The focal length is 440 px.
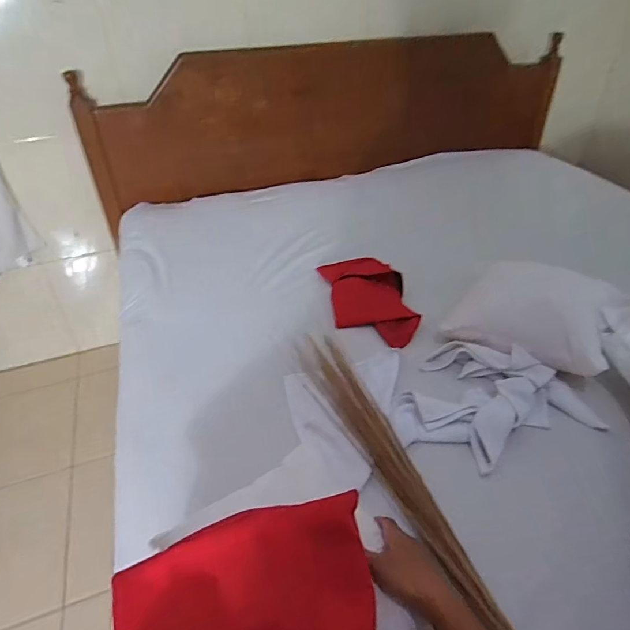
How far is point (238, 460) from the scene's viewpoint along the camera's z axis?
0.666 meters

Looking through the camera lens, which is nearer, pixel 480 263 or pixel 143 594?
pixel 143 594

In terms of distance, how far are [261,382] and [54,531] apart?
881 mm

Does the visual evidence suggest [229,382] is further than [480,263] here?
No

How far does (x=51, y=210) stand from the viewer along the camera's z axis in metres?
1.466

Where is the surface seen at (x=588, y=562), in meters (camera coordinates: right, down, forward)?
(0.343, 0.310, 0.564)

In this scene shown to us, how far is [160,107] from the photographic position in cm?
136.4

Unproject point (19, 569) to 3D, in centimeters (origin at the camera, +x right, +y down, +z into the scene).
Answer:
(-76.6, 66.0, 115.2)

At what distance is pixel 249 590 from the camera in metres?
0.443

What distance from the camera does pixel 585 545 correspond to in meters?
0.574

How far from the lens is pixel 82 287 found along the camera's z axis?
5.361 ft

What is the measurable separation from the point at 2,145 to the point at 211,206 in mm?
629

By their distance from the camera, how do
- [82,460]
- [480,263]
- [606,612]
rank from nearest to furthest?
[606,612] < [480,263] < [82,460]

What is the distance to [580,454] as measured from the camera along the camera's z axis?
66.9 centimetres

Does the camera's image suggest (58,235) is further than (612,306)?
Yes

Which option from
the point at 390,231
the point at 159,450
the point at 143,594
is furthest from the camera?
the point at 390,231

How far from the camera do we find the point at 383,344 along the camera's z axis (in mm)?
878

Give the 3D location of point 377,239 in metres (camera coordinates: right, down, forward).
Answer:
(0.167, -0.203, 1.181)

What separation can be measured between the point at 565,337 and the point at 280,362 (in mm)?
515

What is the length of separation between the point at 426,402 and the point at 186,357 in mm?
458

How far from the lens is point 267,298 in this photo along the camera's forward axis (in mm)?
1027

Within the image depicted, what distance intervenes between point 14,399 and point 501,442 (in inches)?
64.45

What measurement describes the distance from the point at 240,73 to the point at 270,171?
1.021 ft
